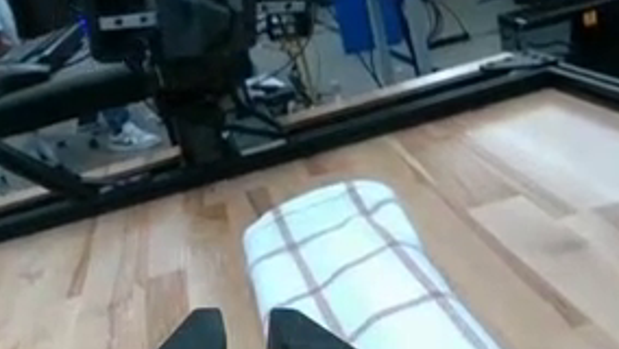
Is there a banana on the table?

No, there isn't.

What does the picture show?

A folded white cloth with a checked line pattern lies on a wooden tabletop in front of a gripper, with black robot equipment and cables behind it.

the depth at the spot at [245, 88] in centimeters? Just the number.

75.5

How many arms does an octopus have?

Eight.

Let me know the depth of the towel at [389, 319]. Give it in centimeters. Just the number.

37.4

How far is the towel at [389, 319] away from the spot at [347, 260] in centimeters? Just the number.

7.2

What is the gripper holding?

Nothing that can be seen.

